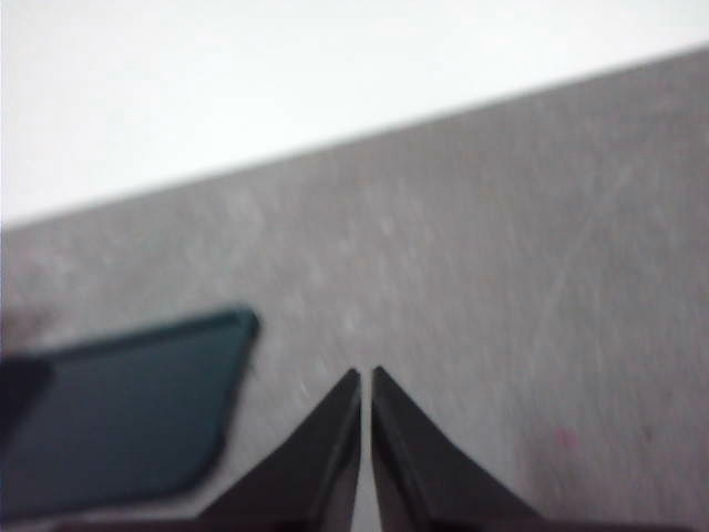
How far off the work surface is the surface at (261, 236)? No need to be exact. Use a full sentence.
Relative to the work surface, the height of the surface at (261, 236) is 0 centimetres.

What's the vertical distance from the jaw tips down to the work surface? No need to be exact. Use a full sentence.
To bring its tips level with the work surface, the hand must descend 13 centimetres.

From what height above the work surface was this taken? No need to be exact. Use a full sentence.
The lens's height over the work surface is 22 centimetres.

